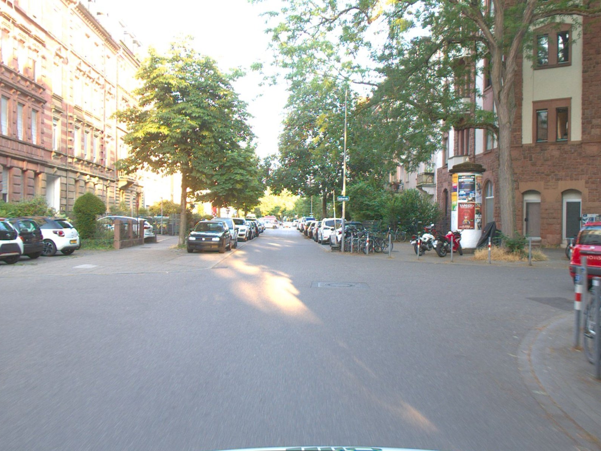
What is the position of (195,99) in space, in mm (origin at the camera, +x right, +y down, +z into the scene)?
(-5064, -5781, 29294)

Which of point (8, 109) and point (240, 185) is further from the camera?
point (240, 185)

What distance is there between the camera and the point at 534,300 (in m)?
11.7

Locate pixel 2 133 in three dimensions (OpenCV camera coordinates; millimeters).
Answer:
(-15536, -4564, 31648)

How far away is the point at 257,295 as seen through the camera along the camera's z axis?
38.0ft

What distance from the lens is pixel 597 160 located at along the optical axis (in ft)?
102

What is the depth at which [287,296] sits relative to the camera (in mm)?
11423

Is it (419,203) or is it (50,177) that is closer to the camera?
(50,177)

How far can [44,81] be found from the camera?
1462 inches

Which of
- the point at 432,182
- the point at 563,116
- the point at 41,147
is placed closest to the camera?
the point at 563,116

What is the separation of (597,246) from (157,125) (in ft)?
66.1

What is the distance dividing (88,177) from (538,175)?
102 feet

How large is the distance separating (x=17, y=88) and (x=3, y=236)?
17.3 meters

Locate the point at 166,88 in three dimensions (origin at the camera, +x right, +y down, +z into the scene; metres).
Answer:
(-6.53, -6.32, 29.44)

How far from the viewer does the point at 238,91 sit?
30.1m

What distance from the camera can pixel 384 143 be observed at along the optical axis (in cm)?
2939

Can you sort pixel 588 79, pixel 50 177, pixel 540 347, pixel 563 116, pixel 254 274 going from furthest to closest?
pixel 50 177, pixel 563 116, pixel 588 79, pixel 254 274, pixel 540 347

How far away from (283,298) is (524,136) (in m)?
25.8

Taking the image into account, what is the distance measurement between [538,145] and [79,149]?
30769 millimetres

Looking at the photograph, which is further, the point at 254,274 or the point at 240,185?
the point at 240,185

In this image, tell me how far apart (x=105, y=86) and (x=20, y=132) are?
52.5ft

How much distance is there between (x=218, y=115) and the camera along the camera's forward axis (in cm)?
3010

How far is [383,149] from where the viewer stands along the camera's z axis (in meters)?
29.7
